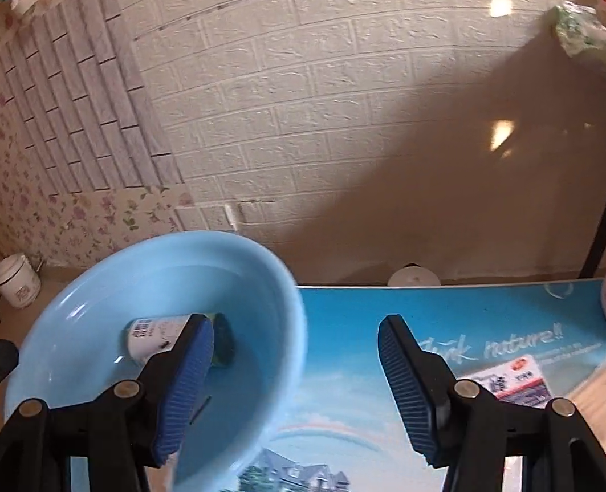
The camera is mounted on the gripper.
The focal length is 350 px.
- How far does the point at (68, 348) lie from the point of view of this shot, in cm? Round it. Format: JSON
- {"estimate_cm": 26}
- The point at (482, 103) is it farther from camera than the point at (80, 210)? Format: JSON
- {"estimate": false}
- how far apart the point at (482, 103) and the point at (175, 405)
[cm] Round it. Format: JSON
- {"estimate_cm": 72}
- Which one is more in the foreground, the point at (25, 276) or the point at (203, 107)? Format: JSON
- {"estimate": "point at (203, 107)"}
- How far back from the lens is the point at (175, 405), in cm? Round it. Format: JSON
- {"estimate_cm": 8}
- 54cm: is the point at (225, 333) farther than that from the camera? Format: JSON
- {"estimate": false}
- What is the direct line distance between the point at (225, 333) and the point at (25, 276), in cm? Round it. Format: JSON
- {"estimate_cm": 162}
